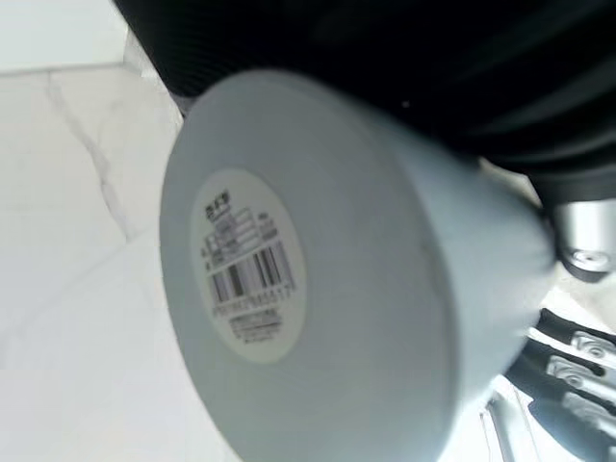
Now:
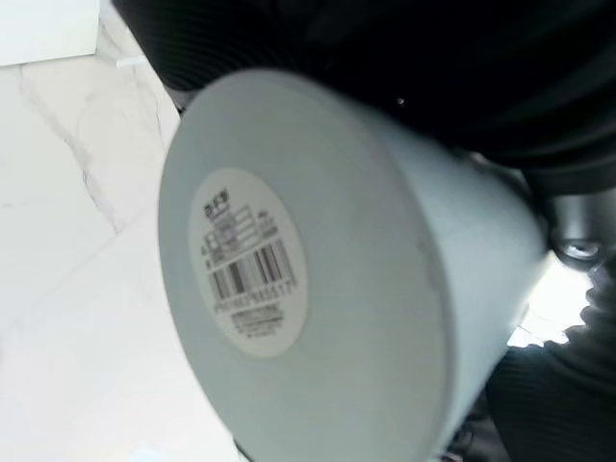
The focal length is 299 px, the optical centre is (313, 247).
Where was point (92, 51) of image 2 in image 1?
[120, 61]
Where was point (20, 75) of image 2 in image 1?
[48, 80]
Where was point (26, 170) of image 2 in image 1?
[44, 174]
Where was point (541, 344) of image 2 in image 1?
moved
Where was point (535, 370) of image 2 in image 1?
moved
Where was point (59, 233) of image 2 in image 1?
[70, 238]
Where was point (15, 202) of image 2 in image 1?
[30, 205]
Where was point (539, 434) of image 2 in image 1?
out of view
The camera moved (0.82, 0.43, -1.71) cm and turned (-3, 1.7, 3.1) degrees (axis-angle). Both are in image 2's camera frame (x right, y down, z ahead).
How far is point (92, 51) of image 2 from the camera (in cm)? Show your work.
In image 1: (120, 61)
Lens distortion: small
Without the rotation = (120, 61) rotated by (3, -1.7, -3.1) degrees = (89, 46)
Shift in y = 46 - 51 = -5 px, too small to triangulate
Estimated depth ≈ 58.8 cm
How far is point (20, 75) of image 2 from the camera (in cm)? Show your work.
In image 1: (48, 80)
Lens distortion: small
Without the rotation = (48, 80) rotated by (3, -1.7, -3.1) degrees = (13, 70)
Shift in x = 13 - 20 = -7 px, too small to triangulate
Estimated depth ≈ 51.4 cm
